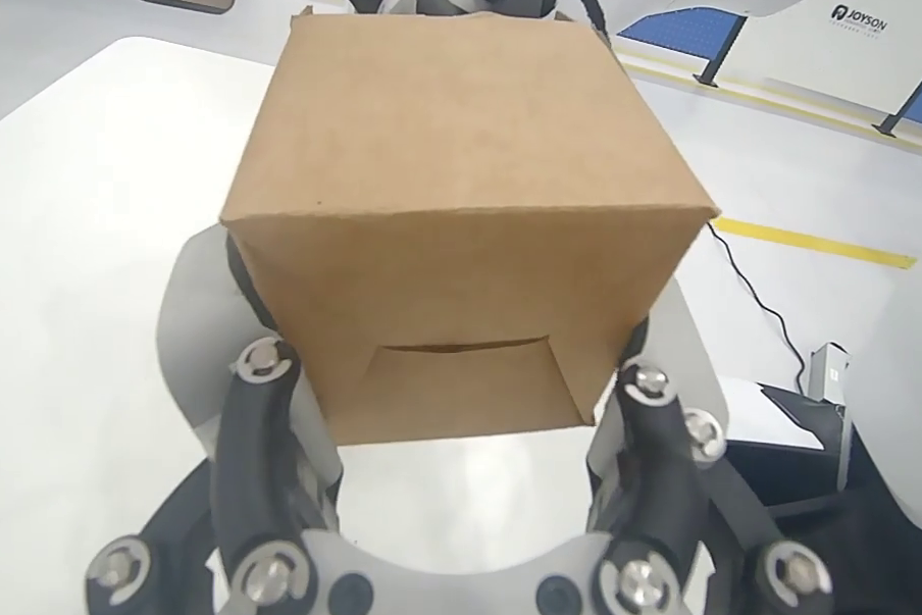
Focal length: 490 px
Determine the physical width of the brown cardboard carton at (x=458, y=157).
7.9 cm.
Let me know the depth of the brown cardboard carton at (x=458, y=157).
8.6 cm.
